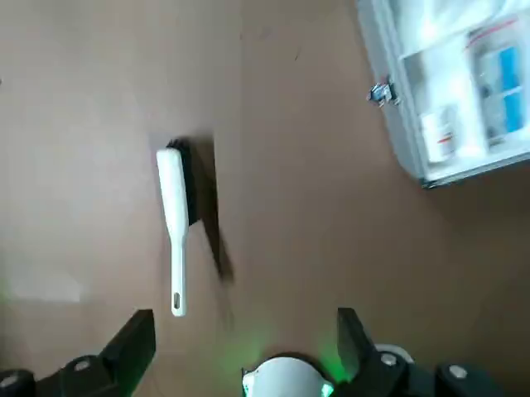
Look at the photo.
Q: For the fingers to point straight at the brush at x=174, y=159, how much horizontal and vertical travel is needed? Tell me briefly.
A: Shift 129 mm left and 77 mm up.
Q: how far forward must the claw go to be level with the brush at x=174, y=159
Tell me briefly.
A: 332 mm in the pointing direction.
